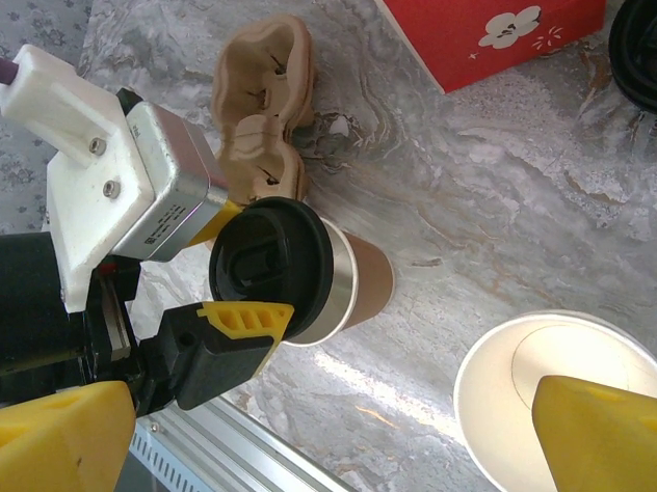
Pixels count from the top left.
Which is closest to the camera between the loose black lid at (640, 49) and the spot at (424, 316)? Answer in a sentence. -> Looking at the loose black lid at (640, 49) and the spot at (424, 316), the camera sits closer to the loose black lid at (640, 49).
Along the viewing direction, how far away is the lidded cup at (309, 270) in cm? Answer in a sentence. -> The range from the camera to the lidded cup at (309, 270) is 22.5cm.
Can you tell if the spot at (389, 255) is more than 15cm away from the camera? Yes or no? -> yes
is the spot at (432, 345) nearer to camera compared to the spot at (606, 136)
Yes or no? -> no
